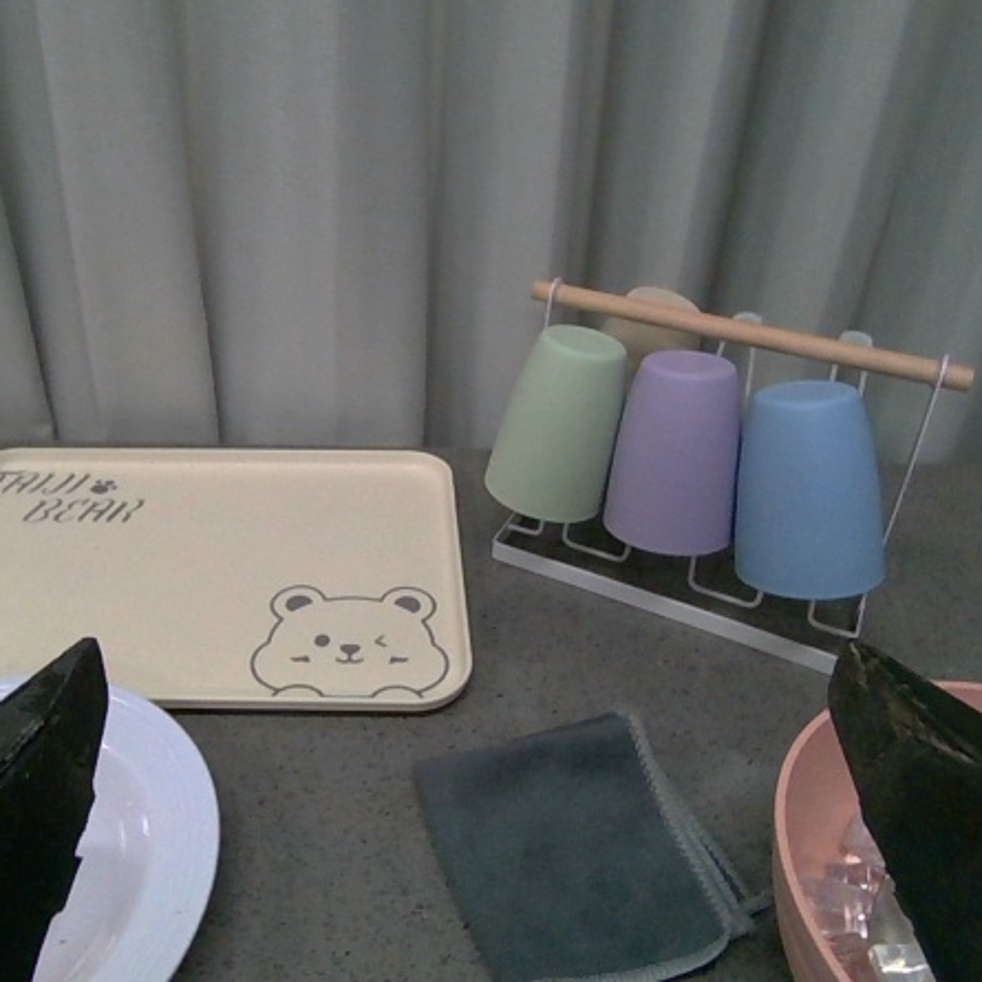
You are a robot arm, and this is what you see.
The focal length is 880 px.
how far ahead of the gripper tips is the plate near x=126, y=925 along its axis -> Roughly 141 mm
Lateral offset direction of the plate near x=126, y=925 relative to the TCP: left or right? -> Left
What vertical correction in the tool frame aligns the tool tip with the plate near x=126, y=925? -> Down 277 mm
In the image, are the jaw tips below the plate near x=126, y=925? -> No
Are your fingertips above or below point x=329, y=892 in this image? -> Above
